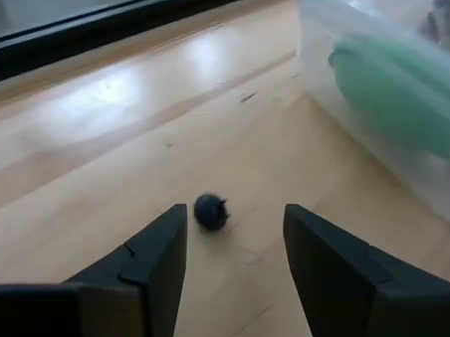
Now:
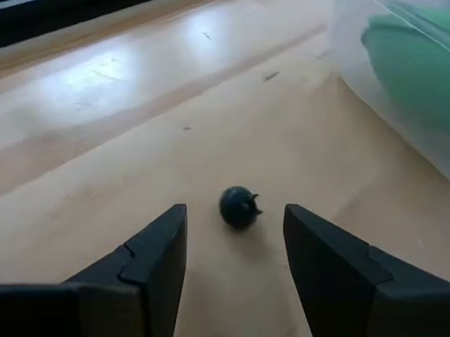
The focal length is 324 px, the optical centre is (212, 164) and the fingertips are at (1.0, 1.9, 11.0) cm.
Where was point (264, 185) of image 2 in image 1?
[234, 192]
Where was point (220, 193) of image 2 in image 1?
[194, 199]
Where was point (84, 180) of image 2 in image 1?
[76, 192]
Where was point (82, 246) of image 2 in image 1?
[72, 250]
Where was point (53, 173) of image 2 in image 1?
[49, 186]
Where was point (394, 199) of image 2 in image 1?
[353, 203]
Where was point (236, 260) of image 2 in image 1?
[207, 260]
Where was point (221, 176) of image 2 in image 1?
[197, 185]
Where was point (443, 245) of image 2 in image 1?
[396, 242]
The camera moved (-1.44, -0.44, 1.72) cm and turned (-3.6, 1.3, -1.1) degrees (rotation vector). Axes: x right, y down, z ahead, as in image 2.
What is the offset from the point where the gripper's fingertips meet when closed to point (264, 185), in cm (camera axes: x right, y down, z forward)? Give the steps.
Same point in image 1: (234, 192)
Lens distortion: small
With the camera's turn undone = (234, 192) rotated by (3.6, -1.3, 1.1) degrees = (226, 172)
Parallax in x = 226 − 264 = -38 px
Pixels from centre = 226 − 212 = 14 px
Depth = (focal length × move right − pixels from centre × move ahead) / parallax = (324 × (-1.44) − 14 × 1.72) / (-38) = (-466.56 − 24.08) / (-38) = -490.64 / (-38) = 12.9 cm
Right of the camera = (x − centre x) × depth / focal length = (264 − 212) × 12.9 / 324 = 2.1 cm
Down from the camera = (y − centre y) × depth / focal length = (185 − 164) × 12.9 / 324 = 0.8 cm
From the fingertips = (right, down, depth) − fingertips = (2.1, 0.8, 12.9) − (1.0, 1.9, 11.0) = (1.1, -1.1, 1.9) cm
Between the fingers? no
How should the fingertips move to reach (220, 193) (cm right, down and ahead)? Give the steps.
Same point in image 1: (194, 199)
Lens distortion: small
With the camera's turn undone = (194, 199) rotated by (3.6, -1.3, 1.1) degrees = (186, 178)
Parallax in x = 186 − 220 = -34 px
Pixels from centre = 186 − 212 = -26 px
Depth = (focal length × move right − pixels from centre × move ahead) / parallax = (324 × (-1.44) − (-26) × 1.72) / (-34) = (-466.56 − (-44.72)) / (-34) = -421.84 / (-34) = 12.4 cm
Right of the camera = (x − centre x) × depth / focal length = (220 − 212) × 12.4 / 324 = 0.3 cm
Down from the camera = (y − centre y) × depth / focal length = (193 − 164) × 12.4 / 324 = 1.1 cm
From the fingertips = (right, down, depth) − fingertips = (0.3, 1.1, 12.4) − (1.0, 1.9, 11.0) = (-0.7, -0.8, 1.4) cm
Between the fingers? no
